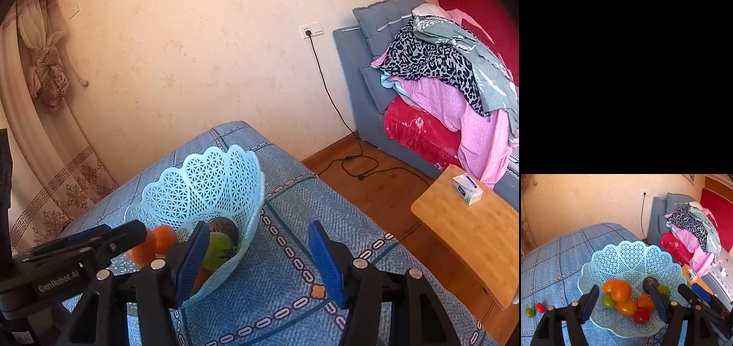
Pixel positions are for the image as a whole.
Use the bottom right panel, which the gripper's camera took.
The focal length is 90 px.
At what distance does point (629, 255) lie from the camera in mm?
243

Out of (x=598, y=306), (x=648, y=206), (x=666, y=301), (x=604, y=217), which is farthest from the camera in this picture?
(x=648, y=206)

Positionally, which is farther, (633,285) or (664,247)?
(664,247)

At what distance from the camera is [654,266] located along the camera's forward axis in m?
0.227

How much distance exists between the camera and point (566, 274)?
21.5 cm

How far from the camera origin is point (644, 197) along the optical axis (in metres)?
1.055

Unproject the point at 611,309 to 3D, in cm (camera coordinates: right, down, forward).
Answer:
(-2.9, 9.6, 15.3)

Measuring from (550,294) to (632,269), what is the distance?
24.4cm

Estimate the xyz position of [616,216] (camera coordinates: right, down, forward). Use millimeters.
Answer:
(-128, -566, 1062)

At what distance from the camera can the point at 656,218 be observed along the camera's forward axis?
125.8 centimetres

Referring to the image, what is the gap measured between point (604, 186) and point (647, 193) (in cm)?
63.5

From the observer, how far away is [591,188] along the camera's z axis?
0.670 meters

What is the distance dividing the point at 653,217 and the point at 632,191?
0.565 m

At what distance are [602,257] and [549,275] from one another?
187 mm

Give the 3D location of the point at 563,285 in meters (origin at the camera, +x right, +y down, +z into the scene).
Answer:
(-0.170, 0.067, 0.191)

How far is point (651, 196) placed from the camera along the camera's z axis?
3.600 ft

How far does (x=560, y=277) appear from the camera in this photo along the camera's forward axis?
203mm

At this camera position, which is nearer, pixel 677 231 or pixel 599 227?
pixel 599 227

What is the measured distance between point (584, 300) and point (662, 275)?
0.185 metres

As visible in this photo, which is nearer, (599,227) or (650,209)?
(599,227)

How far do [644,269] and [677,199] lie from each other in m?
1.511

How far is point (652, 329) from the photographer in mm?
102

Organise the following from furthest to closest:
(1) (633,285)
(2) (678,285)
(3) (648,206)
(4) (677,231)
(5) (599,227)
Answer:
(3) (648,206)
(4) (677,231)
(5) (599,227)
(1) (633,285)
(2) (678,285)
